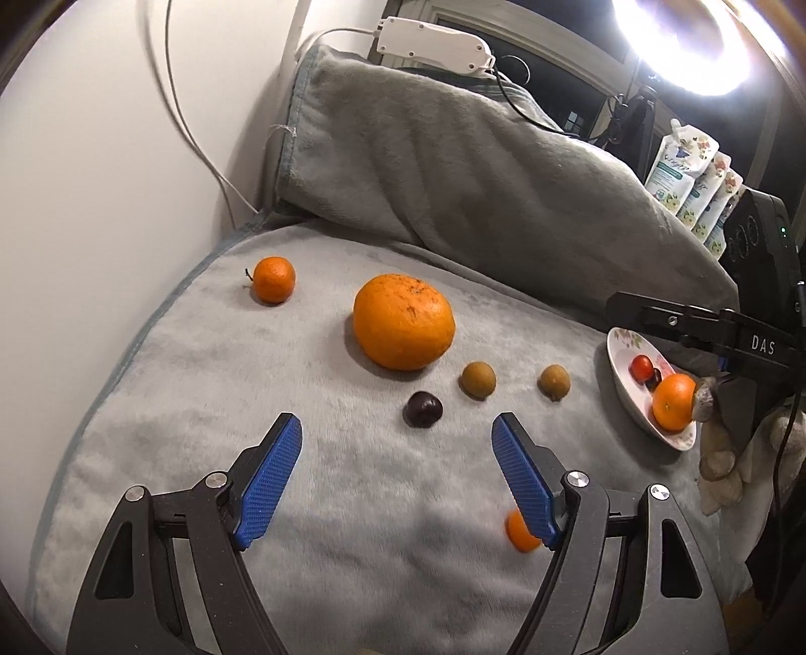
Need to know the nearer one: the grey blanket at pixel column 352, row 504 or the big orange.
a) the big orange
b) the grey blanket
b

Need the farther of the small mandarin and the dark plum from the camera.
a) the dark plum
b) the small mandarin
b

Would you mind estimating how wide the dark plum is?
2.5 cm

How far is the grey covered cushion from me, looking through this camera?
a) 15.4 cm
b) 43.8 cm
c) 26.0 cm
c

